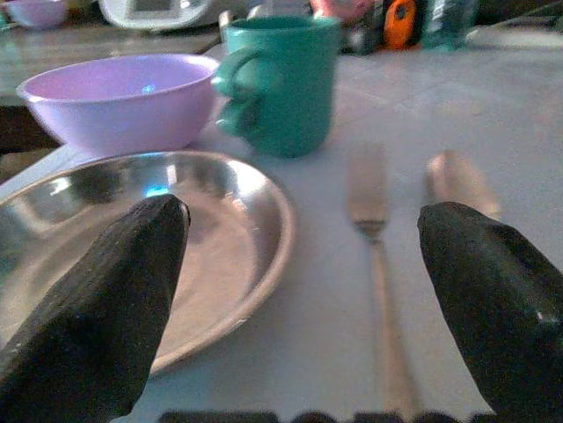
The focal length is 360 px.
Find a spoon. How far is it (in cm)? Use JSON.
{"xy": [456, 181], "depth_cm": 21.3}
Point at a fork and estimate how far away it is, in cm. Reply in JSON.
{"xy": [366, 165], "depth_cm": 25.8}
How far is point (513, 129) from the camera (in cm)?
30.6
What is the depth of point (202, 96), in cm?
24.6
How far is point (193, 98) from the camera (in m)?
0.237
